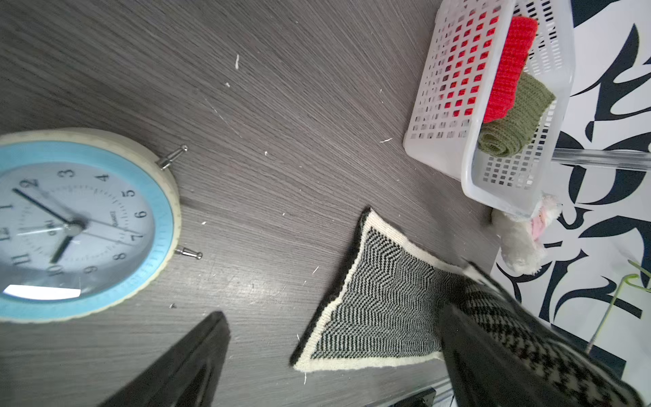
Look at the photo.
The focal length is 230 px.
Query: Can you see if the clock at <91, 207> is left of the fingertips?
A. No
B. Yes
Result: B.
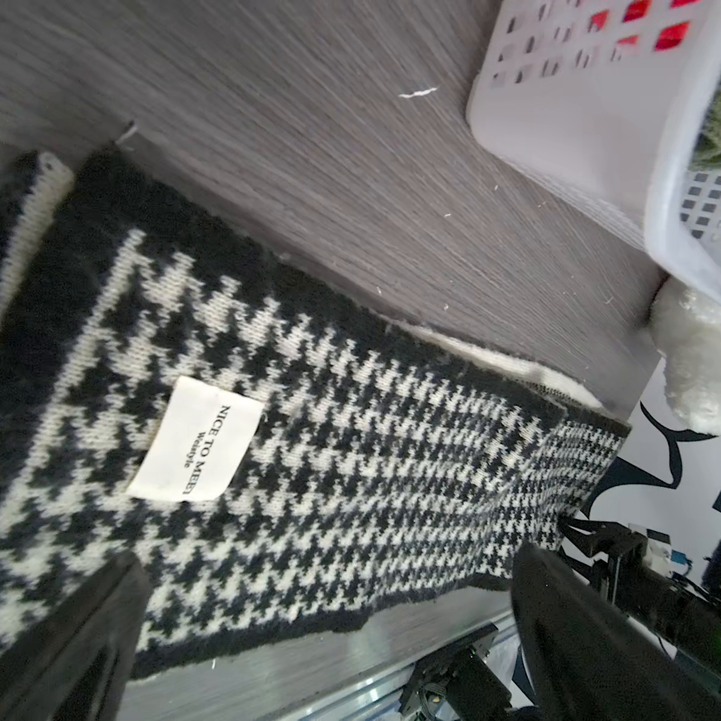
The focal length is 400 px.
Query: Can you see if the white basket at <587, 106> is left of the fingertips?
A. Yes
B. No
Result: B.
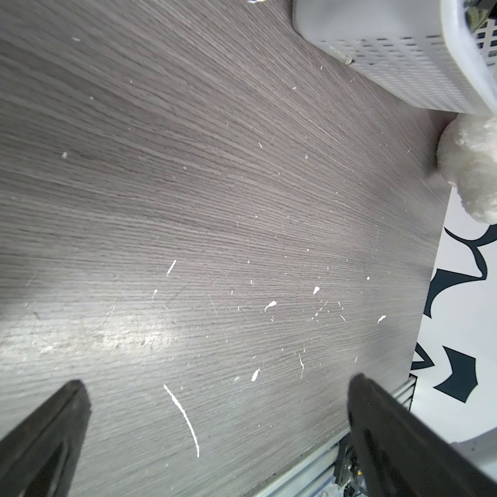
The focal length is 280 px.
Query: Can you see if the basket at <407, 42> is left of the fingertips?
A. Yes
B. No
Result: B.
